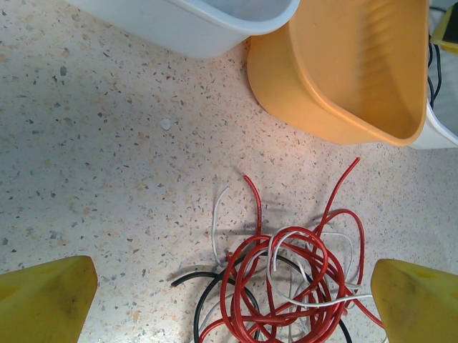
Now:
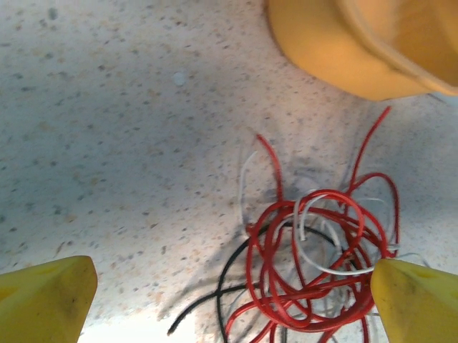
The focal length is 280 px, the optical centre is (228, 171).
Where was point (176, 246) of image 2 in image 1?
[155, 270]
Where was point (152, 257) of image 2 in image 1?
[132, 279]
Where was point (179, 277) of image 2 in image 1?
[156, 298]
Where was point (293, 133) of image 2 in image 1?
[265, 171]
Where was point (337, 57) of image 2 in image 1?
[301, 111]
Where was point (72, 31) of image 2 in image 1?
[78, 84]
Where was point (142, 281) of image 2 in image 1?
[123, 300]
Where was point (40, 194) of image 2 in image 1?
[39, 221]
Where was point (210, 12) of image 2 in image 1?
[195, 68]
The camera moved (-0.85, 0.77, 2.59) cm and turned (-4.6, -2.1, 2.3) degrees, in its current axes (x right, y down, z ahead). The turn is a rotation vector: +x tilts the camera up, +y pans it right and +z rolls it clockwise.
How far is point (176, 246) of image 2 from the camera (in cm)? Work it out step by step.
In image 1: (155, 270)
Lens distortion: small
With the camera's turn undone = (155, 270) rotated by (4.6, 2.1, -2.3) degrees = (171, 247)
Parallax in x = 171 - 176 = -5 px, too small to triangulate
Estimated depth ~ 15.1 cm
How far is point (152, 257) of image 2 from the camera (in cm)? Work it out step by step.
In image 1: (132, 279)
Lens distortion: small
With the camera's turn undone = (132, 279) rotated by (4.6, 2.1, -2.3) degrees = (150, 256)
Parallax in x = 150 - 152 = -2 px, too small to triangulate
Estimated depth ~ 14.4 cm
